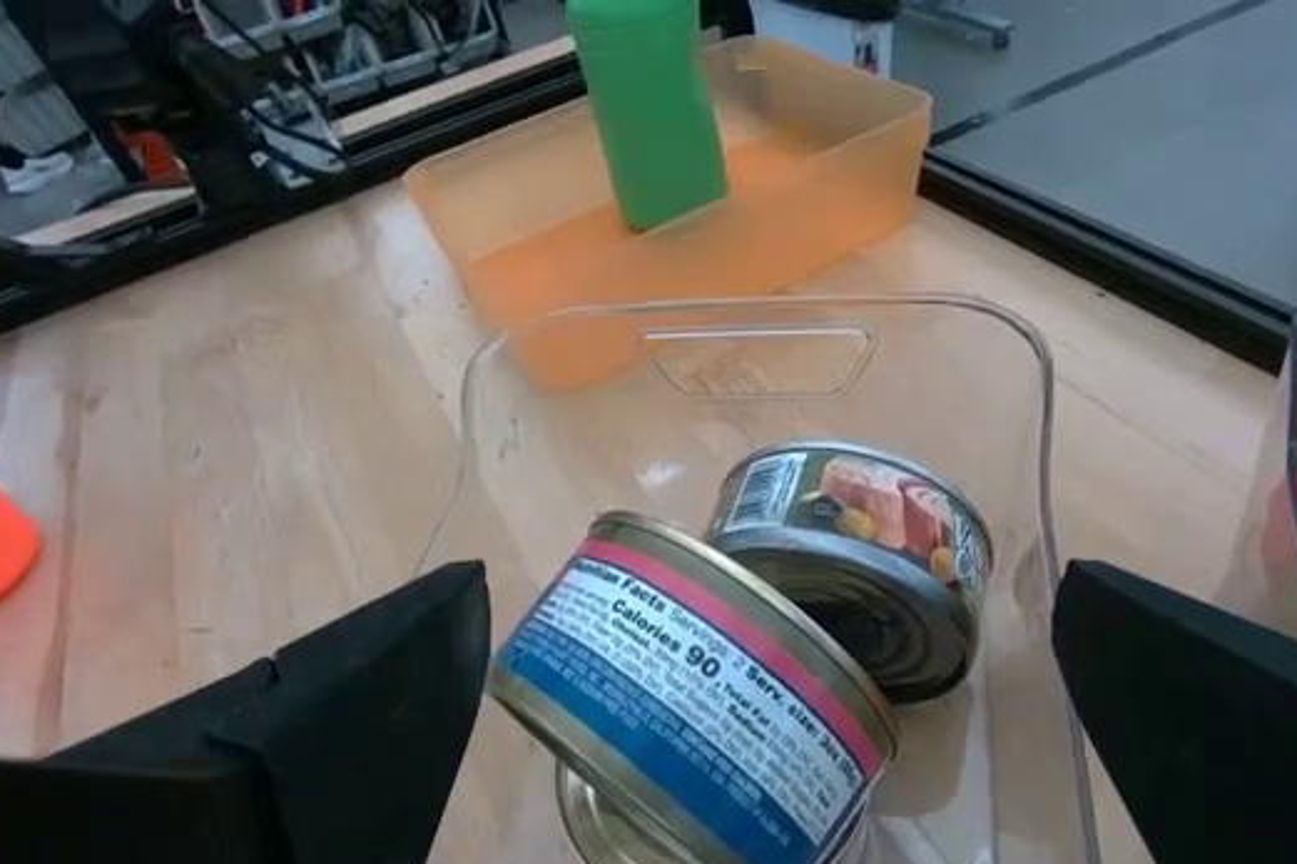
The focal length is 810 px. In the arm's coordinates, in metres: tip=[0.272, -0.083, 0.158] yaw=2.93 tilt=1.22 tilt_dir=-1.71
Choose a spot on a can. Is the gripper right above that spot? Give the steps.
Can: pixel (683, 688)
Where the gripper would land: (811, 778)
Gap right in the picture ≈ -0.021 m
Gap up in the picture ≈ 0.011 m
Picture right, in the arm's axes = (cos(yaw), sin(yaw)) = (cos(2.93), sin(2.93)) = (-0.978, 0.210)
Picture up, in the arm's axes = (-sin(yaw), cos(yaw)) = (-0.210, -0.978)
Move = gap right · picture right + gap up · picture up = -0.021 · (-0.978, 0.210) + 0.011 · (-0.210, -0.978) = (0.018, -0.015) m
Target = tip + move = (0.272, -0.083) + (0.018, -0.015) = (0.290, -0.098) m
Length of the move = √(0.018² + (-0.015)²) = 0.023 m
Lined up (within 0.02 m)? 0.023 ≥ 0.02, so no
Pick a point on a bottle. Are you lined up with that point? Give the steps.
Bottle: pixel (633, 36)
Where the gripper would land: (811, 778)
Gap right in the picture ≈ -0.047 m
Gap up in the picture ≈ 0.384 m
Picture right, in the arm's axes = (cos(yaw), sin(yaw)) = (cos(2.93), sin(2.93)) = (-0.978, 0.210)
Picture up, in the arm's axes = (-sin(yaw), cos(yaw)) = (-0.210, -0.978)
Move = gap right · picture right + gap up · picture up = -0.047 · (-0.978, 0.210) + 0.384 · (-0.210, -0.978) = (-0.035, -0.385) m
Target = tip + move = (0.272, -0.083) + (-0.035, -0.385) = (0.237, -0.468) m
Length of the move = √((-0.035)² + (-0.385)²) = 0.387 m
Lined up (within 0.02 m)? 0.387 ≥ 0.02, so no
